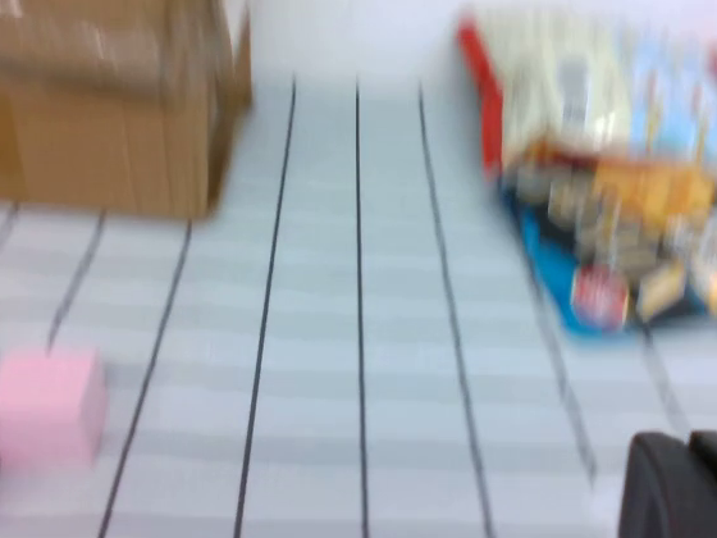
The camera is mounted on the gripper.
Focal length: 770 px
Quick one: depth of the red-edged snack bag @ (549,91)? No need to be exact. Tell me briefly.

Seen from the camera, the red-edged snack bag @ (549,91) lies at a depth of 19 inches.

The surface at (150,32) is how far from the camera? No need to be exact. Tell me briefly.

The surface at (150,32) has a depth from the camera of 14 inches.

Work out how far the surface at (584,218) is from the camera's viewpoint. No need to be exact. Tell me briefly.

The z-distance from the camera to the surface at (584,218) is 18 inches.

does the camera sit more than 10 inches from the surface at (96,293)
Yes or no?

Yes

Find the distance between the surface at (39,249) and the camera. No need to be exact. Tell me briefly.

From the viewpoint of this photo, the surface at (39,249) is 17 inches away.

